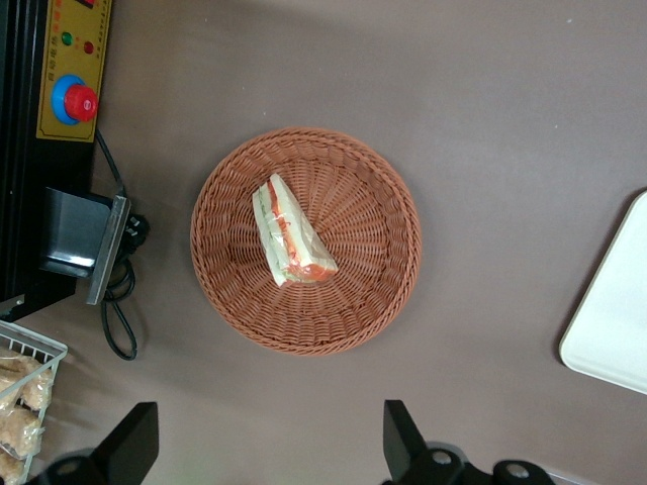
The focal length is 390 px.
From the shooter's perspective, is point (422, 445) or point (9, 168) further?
point (9, 168)

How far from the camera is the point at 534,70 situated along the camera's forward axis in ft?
1.579

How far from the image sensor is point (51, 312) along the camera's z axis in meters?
0.619

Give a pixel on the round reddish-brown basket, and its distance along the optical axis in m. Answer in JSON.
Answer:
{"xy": [364, 222], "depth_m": 0.528}

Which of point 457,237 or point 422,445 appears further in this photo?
point 457,237

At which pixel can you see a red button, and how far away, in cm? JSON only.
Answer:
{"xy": [75, 100], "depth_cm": 47.2}

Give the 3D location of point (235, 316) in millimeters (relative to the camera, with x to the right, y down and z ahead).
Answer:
(-124, 94, 534)

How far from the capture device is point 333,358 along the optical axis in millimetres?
586

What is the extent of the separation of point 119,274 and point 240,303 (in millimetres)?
198

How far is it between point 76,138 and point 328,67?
342mm

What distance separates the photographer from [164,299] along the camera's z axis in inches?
23.38

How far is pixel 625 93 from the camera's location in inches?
18.76

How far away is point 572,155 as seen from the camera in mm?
496

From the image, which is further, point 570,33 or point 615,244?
point 615,244

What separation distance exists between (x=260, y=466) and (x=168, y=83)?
1.968 ft

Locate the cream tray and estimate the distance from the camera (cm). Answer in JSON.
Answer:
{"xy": [617, 324], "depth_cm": 53.0}

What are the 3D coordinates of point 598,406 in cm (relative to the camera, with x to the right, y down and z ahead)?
(39.1, 22.8, 55.9)

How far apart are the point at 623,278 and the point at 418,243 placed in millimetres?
288

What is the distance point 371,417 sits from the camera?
0.600 m

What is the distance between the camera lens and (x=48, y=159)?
477 mm

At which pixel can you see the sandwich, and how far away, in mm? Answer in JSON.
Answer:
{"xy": [289, 234], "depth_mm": 446}
